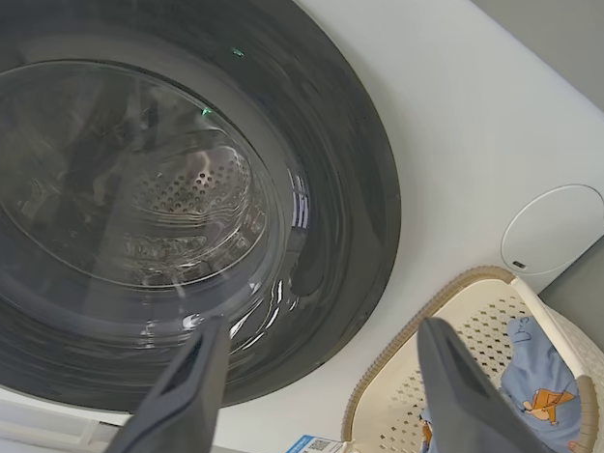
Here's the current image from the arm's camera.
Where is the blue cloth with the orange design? In the basket
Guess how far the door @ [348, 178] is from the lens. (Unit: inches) Roughly 14.1 in.
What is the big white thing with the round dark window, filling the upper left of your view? It is a front-loading washing machine.
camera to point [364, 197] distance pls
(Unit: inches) Roughly 14.5 in.
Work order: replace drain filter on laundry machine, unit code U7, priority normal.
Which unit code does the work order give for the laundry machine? U7
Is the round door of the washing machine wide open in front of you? No, it's closed
